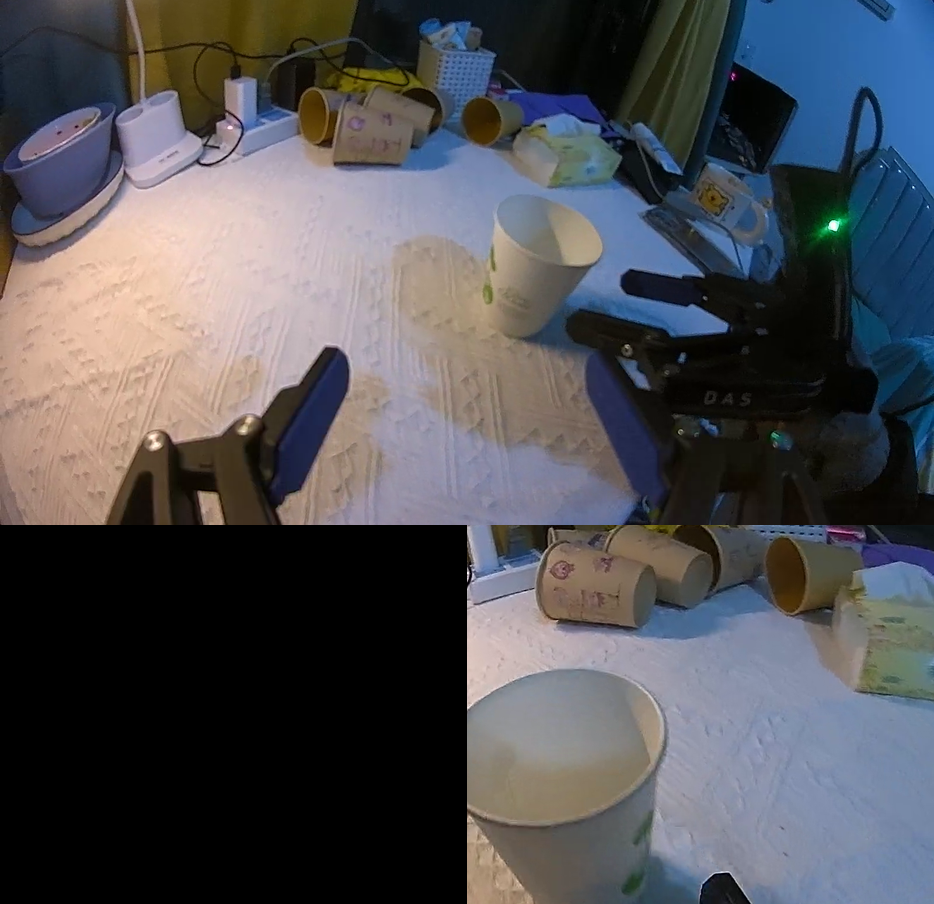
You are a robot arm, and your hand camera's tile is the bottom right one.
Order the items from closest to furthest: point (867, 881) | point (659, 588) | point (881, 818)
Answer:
point (867, 881)
point (881, 818)
point (659, 588)

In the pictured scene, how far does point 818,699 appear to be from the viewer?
281 mm

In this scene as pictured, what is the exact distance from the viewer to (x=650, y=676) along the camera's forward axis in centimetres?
29.5

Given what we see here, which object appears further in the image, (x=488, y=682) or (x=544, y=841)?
(x=488, y=682)

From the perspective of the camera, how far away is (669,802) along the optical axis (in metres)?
0.209

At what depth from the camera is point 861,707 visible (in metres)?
0.276

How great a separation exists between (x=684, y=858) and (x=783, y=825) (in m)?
0.051

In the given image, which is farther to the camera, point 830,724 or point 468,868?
point 830,724

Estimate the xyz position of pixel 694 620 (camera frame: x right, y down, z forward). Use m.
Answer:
(-0.003, -0.081, 0.369)

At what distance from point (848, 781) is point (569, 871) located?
161mm

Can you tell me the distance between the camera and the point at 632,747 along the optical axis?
149 mm

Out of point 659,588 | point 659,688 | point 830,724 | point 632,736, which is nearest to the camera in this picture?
point 632,736

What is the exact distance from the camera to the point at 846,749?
24.4 cm

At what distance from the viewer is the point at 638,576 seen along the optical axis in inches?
12.53

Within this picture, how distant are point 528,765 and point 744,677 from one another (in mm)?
181

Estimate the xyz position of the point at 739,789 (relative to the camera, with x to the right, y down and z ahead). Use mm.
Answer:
(21, 37, 218)

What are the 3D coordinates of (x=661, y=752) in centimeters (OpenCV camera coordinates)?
(-1.1, 1.0, 11.8)

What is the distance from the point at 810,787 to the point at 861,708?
85 millimetres

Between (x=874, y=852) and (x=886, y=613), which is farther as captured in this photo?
(x=886, y=613)

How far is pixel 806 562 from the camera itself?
0.335 meters

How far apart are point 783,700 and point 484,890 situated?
207 millimetres

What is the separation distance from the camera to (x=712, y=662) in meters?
0.314

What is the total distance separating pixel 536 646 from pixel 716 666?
5.66 inches
